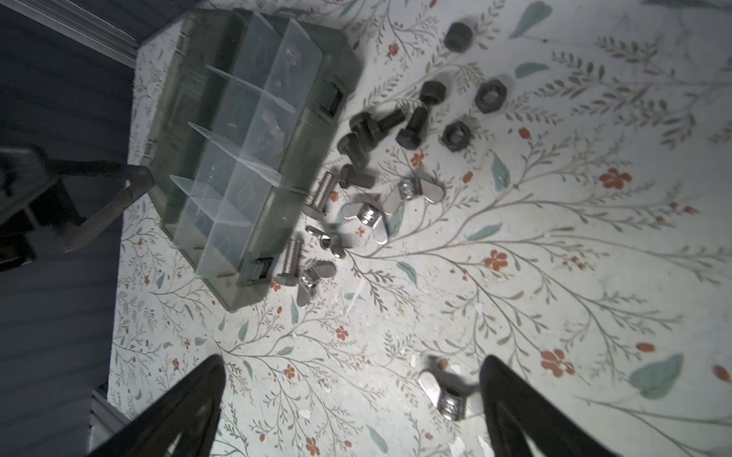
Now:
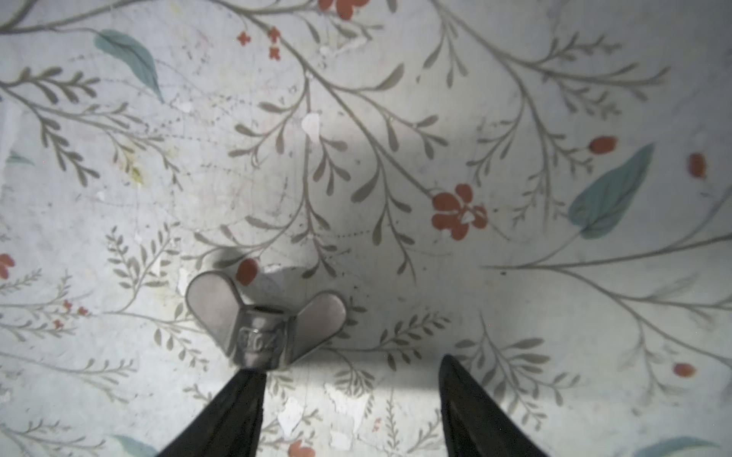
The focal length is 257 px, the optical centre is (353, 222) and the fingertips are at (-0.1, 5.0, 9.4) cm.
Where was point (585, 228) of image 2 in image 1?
[642, 391]
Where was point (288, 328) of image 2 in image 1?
[462, 405]
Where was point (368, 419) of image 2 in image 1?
out of view
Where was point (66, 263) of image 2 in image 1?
[366, 340]
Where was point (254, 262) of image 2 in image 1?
[447, 360]
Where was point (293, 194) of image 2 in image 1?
[468, 334]
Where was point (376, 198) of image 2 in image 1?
[510, 345]
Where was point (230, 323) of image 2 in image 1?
[436, 396]
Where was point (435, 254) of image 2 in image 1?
[543, 381]
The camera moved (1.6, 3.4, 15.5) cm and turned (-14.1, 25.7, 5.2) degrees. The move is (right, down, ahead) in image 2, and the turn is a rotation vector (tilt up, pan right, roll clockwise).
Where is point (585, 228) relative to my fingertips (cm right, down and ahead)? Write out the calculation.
Same point in image 1: (642, 391)
Lens distortion: small
Without the rotation = (642, 391) rotated by (14.1, -25.7, -5.2) degrees = (454, 267)
Disparity in x = 454 − 585 = -131 px
Pixels from centre = 454 − 353 = 101 px
Depth = (focal length × move right − pixels from centre × move ahead) / disparity = (257 × 1.6 − 101 × 15.5) / (-131) = (411.2 − 1565.5) / (-131) = -1154.3 / (-131) = 8.8 cm
Right of the camera = (x − centre x) × depth / focal length = (585 − 353) × 8.8 / 257 = 7.9 cm
Down from the camera = (y − centre y) × depth / focal length = (228 − 222) × 8.8 / 257 = 0.2 cm
Offset = (right, down, depth) − fingertips = (7.9, 0.2, 8.8) − (-0.1, 5.0, 9.4) = (8.0, -4.8, -0.6) cm
Between the fingers? no
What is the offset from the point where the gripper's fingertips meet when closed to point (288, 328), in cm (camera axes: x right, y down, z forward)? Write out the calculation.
Same point in image 1: (462, 405)
Lens distortion: small
Without the rotation = (462, 405) rotated by (14.1, -25.7, -5.2) degrees = (346, 308)
Disparity in x = 346 − 288 = 58 px
Pixels from centre = 346 − 353 = -7 px
Depth = (focal length × move right − pixels from centre × move ahead) / disparity = (257 × 1.6 − (-7) × 15.5) / 58 = (411.2 − (-108.5)) / 58 = 519.7 / 58 = 9.0 cm
Right of the camera ≈ -2.2 cm
Down from the camera ≈ 3.4 cm
Offset = (right, down, depth) − fingertips = (-2.2, 3.4, 9.0) − (-0.1, 5.0, 9.4) = (-2.1, -1.6, -0.4) cm
Between the fingers? maybe
